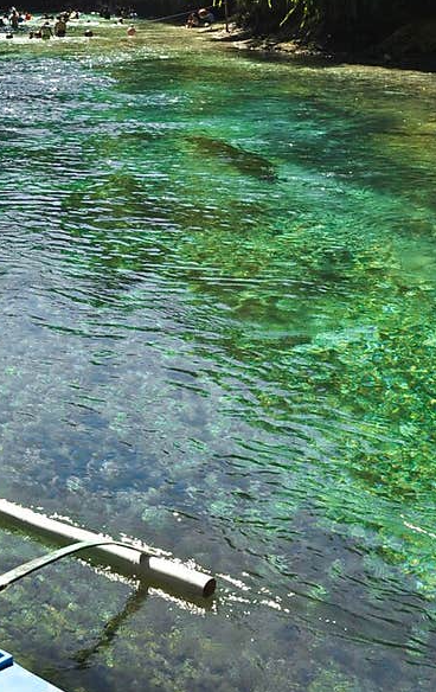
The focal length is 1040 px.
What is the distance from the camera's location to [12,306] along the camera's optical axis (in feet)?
39.1

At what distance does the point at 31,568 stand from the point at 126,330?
569 cm

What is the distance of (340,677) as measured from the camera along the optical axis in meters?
6.22

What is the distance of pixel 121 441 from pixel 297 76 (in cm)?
2772

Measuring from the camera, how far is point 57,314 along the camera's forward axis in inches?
461

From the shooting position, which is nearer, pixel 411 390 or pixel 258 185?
pixel 411 390

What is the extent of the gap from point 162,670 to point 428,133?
19.6 metres

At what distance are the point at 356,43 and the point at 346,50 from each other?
17.7 inches

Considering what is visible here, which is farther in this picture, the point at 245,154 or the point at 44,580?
the point at 245,154

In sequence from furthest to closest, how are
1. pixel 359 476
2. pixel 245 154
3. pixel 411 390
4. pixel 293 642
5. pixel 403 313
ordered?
1. pixel 245 154
2. pixel 403 313
3. pixel 411 390
4. pixel 359 476
5. pixel 293 642

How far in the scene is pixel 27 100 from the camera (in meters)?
28.1

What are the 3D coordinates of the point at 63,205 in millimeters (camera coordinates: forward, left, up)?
(16720, 2527, 2298)

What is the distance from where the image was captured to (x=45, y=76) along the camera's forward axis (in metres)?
33.1

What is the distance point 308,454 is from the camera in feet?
28.8

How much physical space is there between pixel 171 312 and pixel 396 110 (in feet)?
56.4

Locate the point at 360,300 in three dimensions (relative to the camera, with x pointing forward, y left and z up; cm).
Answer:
(1243, -167, 56)

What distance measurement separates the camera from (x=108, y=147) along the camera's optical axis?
21936mm

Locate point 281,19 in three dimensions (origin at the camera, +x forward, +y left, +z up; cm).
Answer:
(4501, -283, 1443)

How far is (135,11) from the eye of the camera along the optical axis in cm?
6242

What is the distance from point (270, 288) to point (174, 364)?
2.76 meters

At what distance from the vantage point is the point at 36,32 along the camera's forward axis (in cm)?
4650

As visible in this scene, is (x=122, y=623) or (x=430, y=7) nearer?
(x=122, y=623)

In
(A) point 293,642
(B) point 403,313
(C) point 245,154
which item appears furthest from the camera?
(C) point 245,154
